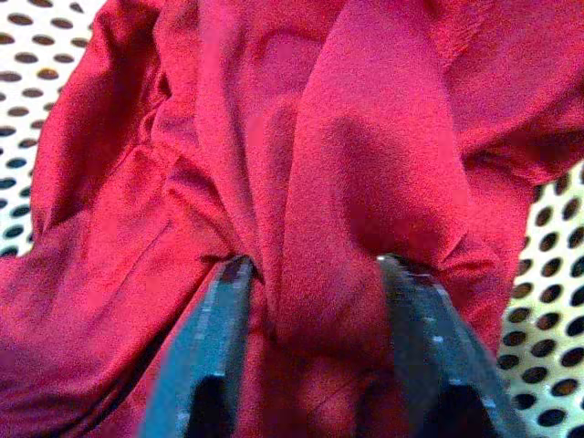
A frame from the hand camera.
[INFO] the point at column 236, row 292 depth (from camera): 8.1 centimetres
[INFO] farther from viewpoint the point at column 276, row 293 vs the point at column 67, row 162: The point at column 67, row 162
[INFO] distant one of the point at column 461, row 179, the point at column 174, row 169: The point at column 174, row 169
